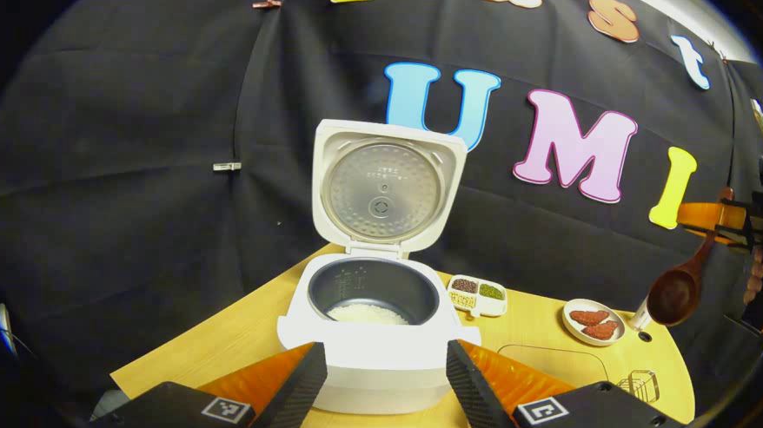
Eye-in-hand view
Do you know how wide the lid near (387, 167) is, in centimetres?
About 24.0 centimetres, judging by the image.
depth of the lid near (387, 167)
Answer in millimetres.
438 millimetres or so.
